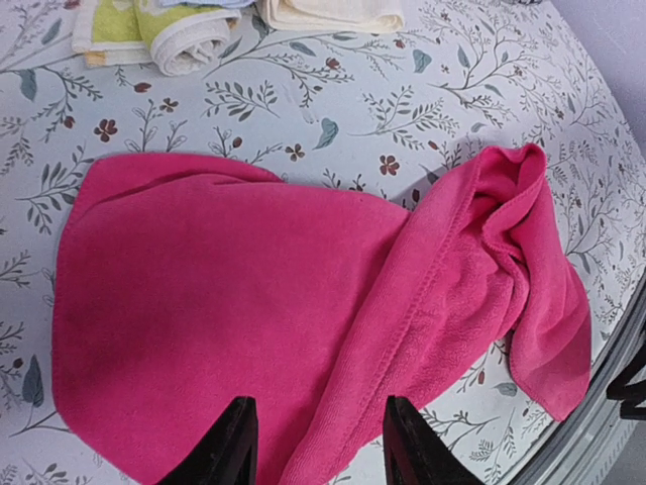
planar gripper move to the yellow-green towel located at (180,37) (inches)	left by 3.4; up by 4.8
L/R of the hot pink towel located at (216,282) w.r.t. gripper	left
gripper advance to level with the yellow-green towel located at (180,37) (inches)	5.7
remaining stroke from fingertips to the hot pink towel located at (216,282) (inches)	3.8
